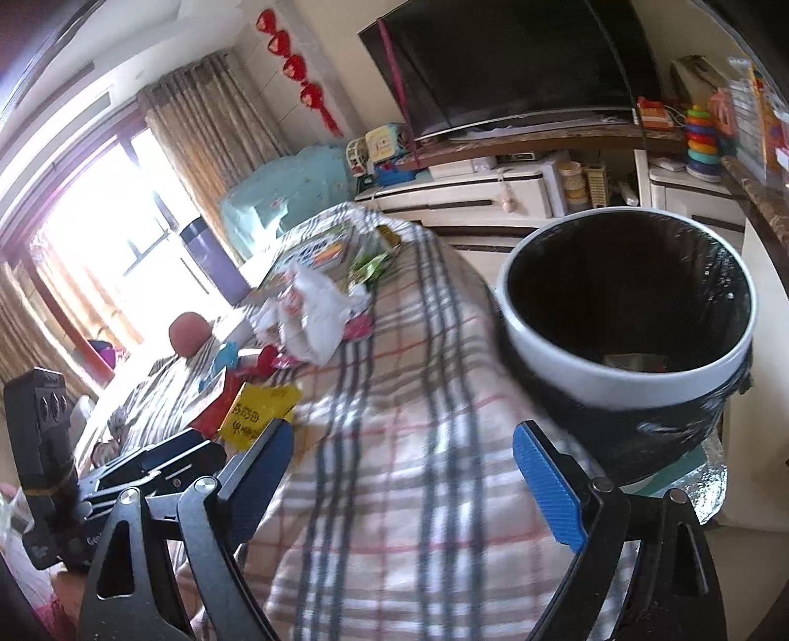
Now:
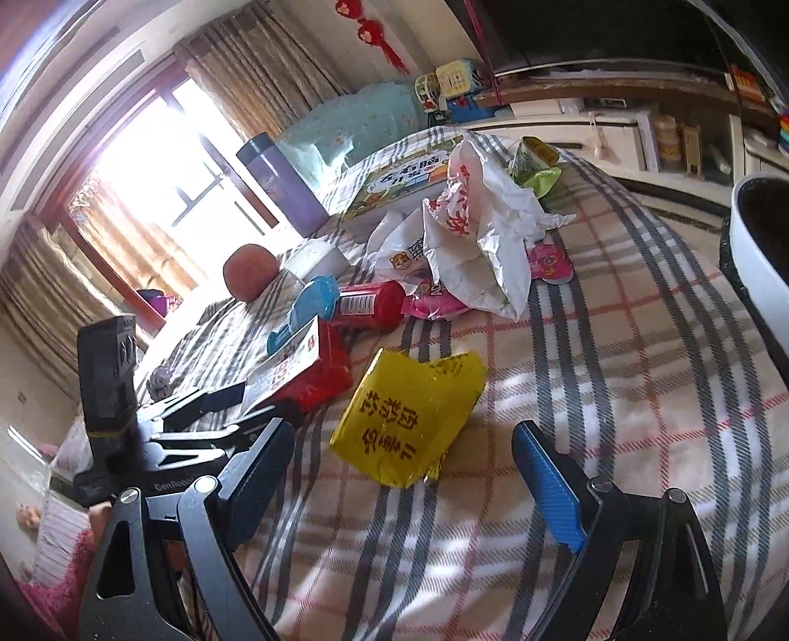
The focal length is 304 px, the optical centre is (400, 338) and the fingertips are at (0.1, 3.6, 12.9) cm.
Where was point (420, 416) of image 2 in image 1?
[260, 415]
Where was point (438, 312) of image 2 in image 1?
[288, 363]
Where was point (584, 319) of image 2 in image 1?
[370, 362]
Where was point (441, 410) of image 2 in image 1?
[272, 414]
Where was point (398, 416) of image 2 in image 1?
[250, 416]
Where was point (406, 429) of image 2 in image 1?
[253, 422]
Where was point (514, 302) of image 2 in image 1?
[320, 355]
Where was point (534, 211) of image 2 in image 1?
[335, 300]
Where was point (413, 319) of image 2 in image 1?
[280, 369]
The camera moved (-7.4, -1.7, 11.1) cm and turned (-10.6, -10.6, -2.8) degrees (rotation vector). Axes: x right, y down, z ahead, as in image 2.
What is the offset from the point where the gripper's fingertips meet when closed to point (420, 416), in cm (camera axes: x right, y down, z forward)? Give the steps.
Match in image 1: (260, 415)
Lens distortion: too large to triangulate
Depth ≈ 11.7 cm
Right of the camera = (x − centre x) × depth ÷ focal length = (420 − 400) × 11.7 ÷ 304 = 0.8 cm
Down from the camera = (y − centre y) × depth ÷ focal length = (416 − 338) × 11.7 ÷ 304 = 3.0 cm
Offset = (right, down, depth) − fingertips = (0.8, 3.0, 11.7) − (0.1, 3.6, 12.9) = (0.7, -0.6, -1.2) cm
If I closed now, would that point be between the fingertips? yes
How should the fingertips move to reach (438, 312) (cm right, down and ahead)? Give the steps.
Match in image 1: (288, 363)
Lens distortion: too large to triangulate
Depth ≈ 17.1 cm
Right of the camera = (x − centre x) × depth ÷ focal length = (438 − 400) × 17.1 ÷ 304 = 2.1 cm
Down from the camera = (y − centre y) × depth ÷ focal length = (312 − 338) × 17.1 ÷ 304 = -1.5 cm
Offset = (right, down, depth) − fingertips = (2.1, -1.5, 17.1) − (0.1, 3.6, 12.9) = (2.0, -5.1, 4.2) cm
If I closed now, would that point be between the fingertips? no
